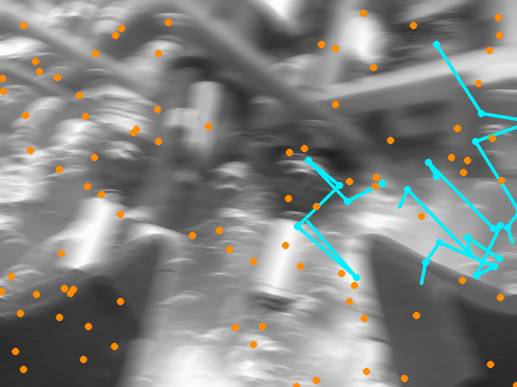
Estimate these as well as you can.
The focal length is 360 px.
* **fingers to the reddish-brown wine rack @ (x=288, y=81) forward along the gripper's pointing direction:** 9.5 centimetres
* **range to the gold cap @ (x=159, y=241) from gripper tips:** 4.2 centimetres
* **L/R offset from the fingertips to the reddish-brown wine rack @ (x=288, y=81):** 1.5 centimetres right
